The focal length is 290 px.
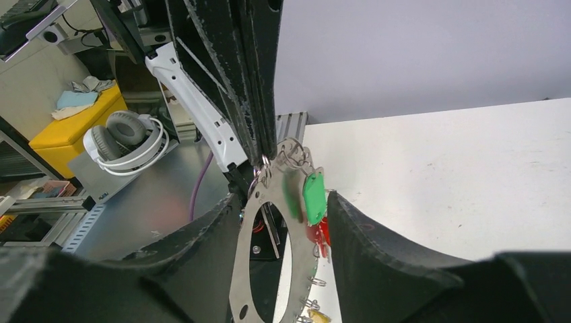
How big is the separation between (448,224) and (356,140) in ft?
0.83

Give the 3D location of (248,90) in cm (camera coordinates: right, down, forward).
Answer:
(-1.8, -3.5, 13.8)

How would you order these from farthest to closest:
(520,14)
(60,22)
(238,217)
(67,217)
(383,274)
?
(67,217), (60,22), (520,14), (238,217), (383,274)

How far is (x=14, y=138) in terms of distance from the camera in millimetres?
2023

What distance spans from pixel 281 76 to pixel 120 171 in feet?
1.50

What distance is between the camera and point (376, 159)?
57.8cm

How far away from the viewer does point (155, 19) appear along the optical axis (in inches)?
6.25

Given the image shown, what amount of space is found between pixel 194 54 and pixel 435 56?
24.30 inches

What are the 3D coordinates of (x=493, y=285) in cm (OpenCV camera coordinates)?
(2.5, 1.5, 3.4)

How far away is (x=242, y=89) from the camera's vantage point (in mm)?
137

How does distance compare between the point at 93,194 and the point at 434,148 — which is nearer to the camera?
the point at 434,148

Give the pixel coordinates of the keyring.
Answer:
[239,270]

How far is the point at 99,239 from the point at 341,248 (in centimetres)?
67.0

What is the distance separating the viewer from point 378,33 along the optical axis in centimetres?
60.2

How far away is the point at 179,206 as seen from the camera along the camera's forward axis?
0.62m

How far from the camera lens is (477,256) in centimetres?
40.3

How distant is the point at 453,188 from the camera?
48.9 cm

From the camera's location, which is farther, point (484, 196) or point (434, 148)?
point (434, 148)
